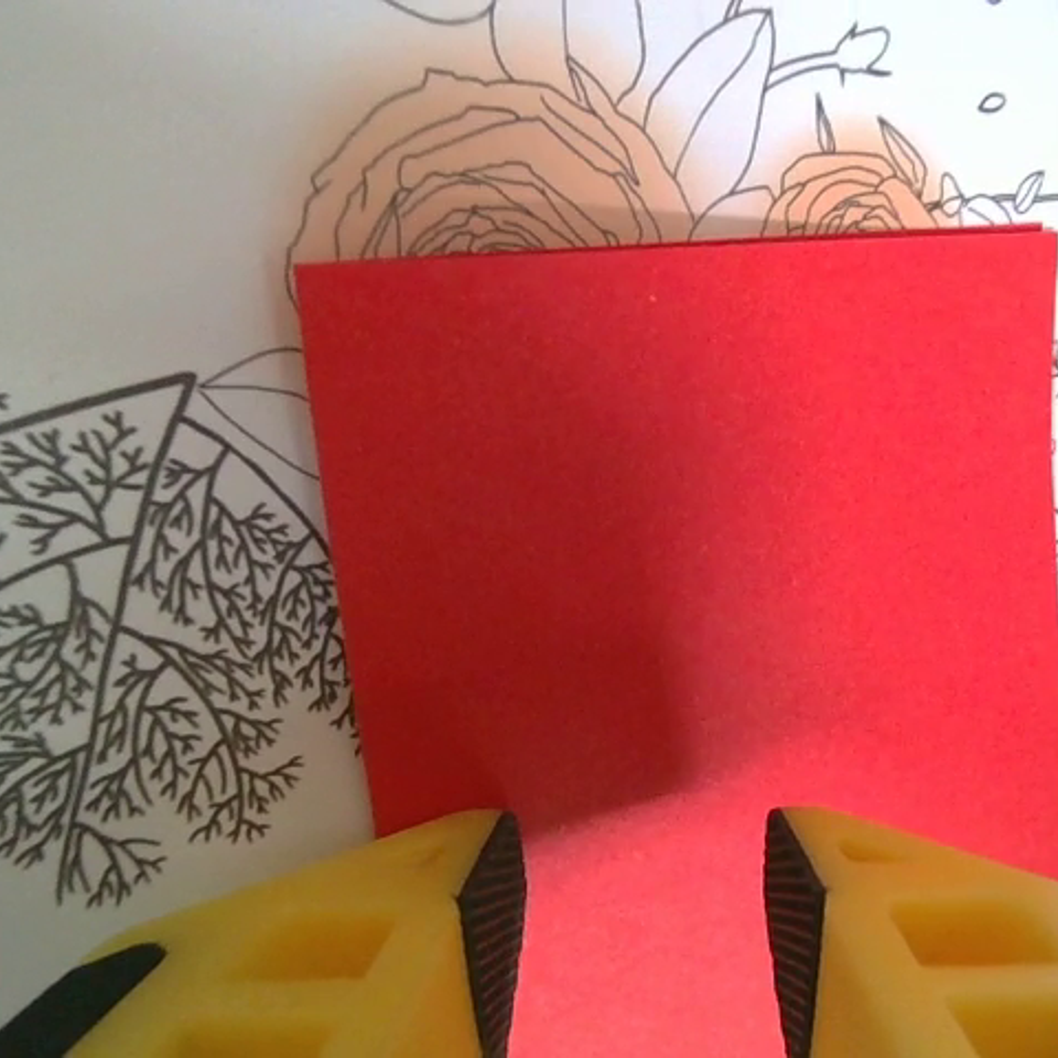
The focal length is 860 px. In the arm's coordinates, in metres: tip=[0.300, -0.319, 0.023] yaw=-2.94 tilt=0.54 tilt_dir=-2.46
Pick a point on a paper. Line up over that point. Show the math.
Paper: pixel (686, 508)
Where the gripper would land: (623, 824)
Error right in the picture ≈ 0.007 m
Error up in the picture ≈ 0.036 m
Picture right, in the arm's axes = (cos(yaw), sin(yaw)) = (cos(-2.94), sin(-2.94)) = (-0.980, -0.200)
Picture up, in the arm's axes = (-sin(yaw), cos(yaw)) = (0.200, -0.980)
Move = error right * picture right + error up * picture up = 0.007 * (-0.980, -0.200) + 0.036 * (0.200, -0.980) = (0.000, -0.037) m
Goal = tip + move = (0.300, -0.319) + (0.000, -0.037) = (0.300, -0.356) m
Distance to move = sqrt(0.000^2 + (-0.037)^2) = 0.037 m
Lined up before the move (within 0.02 m)? 0.037 >= 0.02, so no
